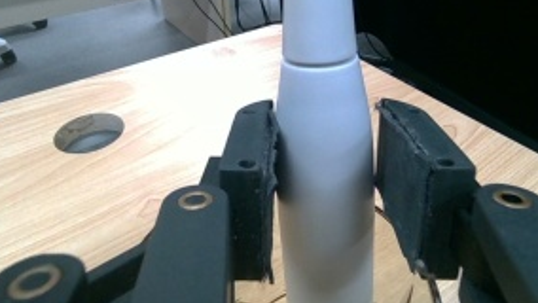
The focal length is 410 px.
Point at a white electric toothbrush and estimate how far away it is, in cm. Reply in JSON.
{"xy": [321, 106], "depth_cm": 9.2}
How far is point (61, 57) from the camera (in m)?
1.636
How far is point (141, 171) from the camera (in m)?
0.273
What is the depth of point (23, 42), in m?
1.743
